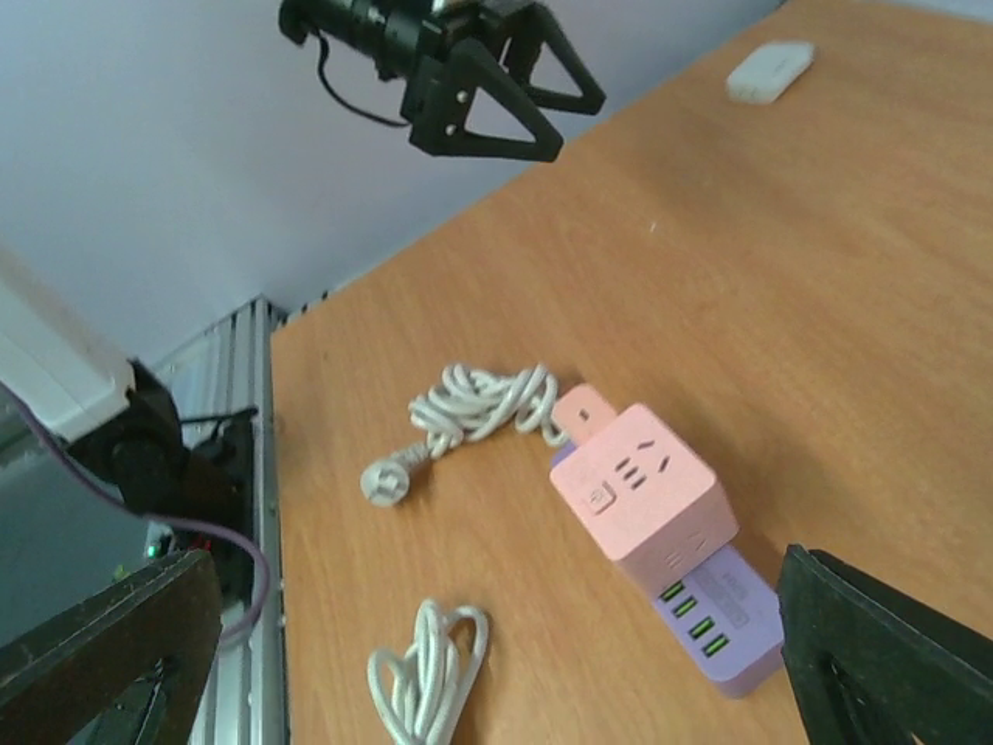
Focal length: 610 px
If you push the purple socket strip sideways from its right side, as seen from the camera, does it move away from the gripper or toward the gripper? toward the gripper
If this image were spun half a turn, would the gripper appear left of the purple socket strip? no
